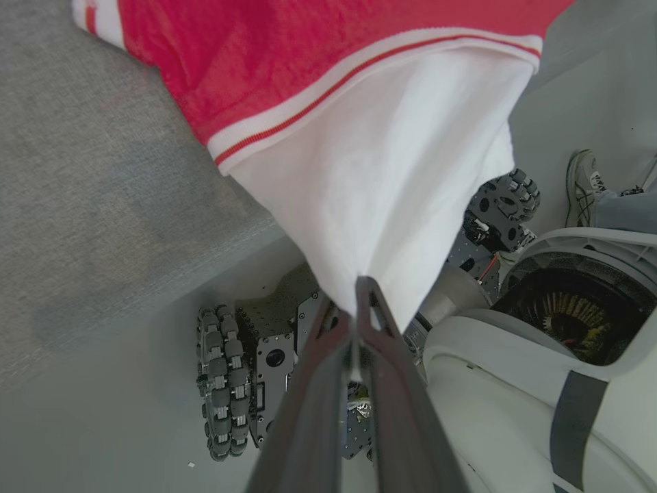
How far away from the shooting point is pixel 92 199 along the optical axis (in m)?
0.167

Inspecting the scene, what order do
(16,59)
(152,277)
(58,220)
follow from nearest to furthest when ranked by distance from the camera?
(16,59), (58,220), (152,277)

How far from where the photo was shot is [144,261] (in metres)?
0.186

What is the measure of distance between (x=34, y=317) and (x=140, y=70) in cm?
12.7

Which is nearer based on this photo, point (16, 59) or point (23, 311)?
point (16, 59)

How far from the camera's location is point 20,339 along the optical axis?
6.51 inches

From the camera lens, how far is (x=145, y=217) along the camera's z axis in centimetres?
18.1

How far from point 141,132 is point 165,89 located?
2.4cm

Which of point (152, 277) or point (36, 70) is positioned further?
point (152, 277)

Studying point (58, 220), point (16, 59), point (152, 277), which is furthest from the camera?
point (152, 277)

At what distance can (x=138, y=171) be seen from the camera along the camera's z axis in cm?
17.4

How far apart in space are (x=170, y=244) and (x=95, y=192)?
0.135 feet

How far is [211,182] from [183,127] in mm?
30

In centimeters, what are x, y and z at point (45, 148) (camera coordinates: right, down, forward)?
(-12.2, -4.2, 15.4)

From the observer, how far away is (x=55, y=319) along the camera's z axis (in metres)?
0.171

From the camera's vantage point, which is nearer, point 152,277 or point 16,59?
point 16,59

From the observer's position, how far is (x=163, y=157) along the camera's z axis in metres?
0.177

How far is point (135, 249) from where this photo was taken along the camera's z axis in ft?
0.597

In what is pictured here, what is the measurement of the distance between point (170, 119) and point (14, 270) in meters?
0.099

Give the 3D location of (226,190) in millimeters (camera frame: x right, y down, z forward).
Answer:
(-57, -32, 198)

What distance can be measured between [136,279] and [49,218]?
1.81 inches

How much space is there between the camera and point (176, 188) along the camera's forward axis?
0.185 metres

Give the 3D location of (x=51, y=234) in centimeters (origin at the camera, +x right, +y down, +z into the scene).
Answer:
(-12.7, -0.5, 16.3)
